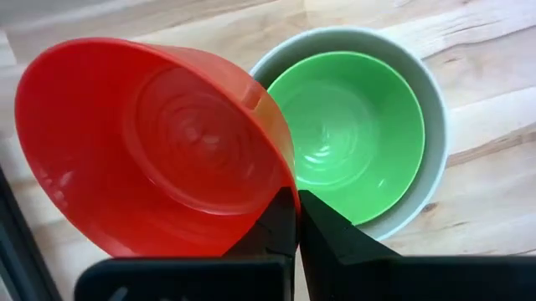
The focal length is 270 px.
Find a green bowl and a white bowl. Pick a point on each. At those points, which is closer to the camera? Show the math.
Green bowl: at (345, 99), depth ≈ 22.4 cm
White bowl: at (316, 41), depth ≈ 17.3 cm
Compare the depths: 17.3 < 22.4
Closer to the camera: white bowl
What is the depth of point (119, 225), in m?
0.130
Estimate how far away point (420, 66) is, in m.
0.177
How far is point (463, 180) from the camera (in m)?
0.276
